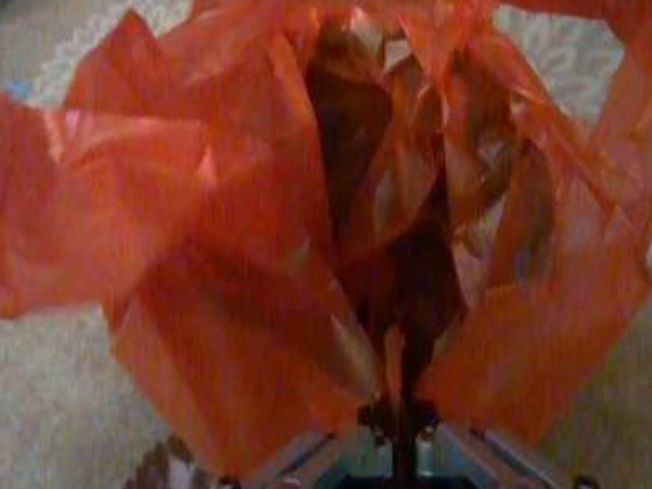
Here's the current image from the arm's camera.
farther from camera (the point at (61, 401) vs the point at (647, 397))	the point at (61, 401)
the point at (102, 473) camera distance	20.3 inches
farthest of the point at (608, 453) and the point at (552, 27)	the point at (552, 27)
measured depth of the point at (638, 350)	19.0 inches
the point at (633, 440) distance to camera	17.5 inches
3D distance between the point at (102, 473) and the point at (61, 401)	3.3 inches
